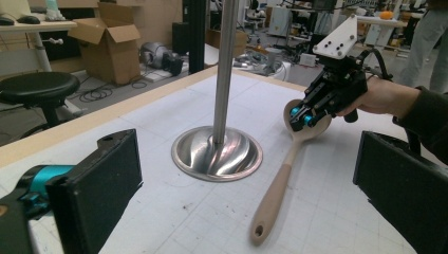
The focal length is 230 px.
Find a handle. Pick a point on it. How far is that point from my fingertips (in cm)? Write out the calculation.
Where the fingertips would meet: at (243, 142), depth ≈ 11.4 cm
Handle: at (265, 217), depth ≈ 26.0 cm
Forward = object depth - fingertip depth = 26.0 - 11.4 = 14.6 cm
Right of the fingertips ≈ 3.8 cm
Down from the fingertips ≈ 9.5 cm
Total distance = √(forward² + right² + down²) = √(14.6² + 3.8² + 9.5²) = 17.8 cm
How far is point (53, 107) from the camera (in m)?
1.114
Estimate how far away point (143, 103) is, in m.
0.528
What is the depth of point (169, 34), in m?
3.202
